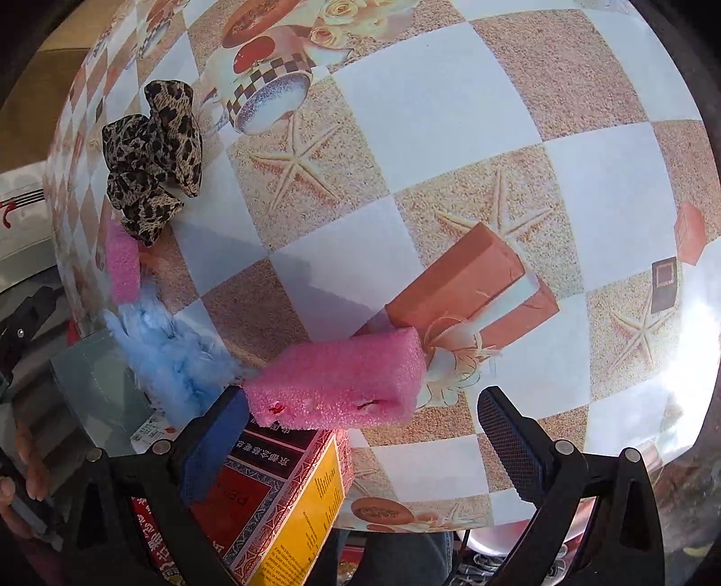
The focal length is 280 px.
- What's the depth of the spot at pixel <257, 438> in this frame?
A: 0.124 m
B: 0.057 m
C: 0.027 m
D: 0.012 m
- A
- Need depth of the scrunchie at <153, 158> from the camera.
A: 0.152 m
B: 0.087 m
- B
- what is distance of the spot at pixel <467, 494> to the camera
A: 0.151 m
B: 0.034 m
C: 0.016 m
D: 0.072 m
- A
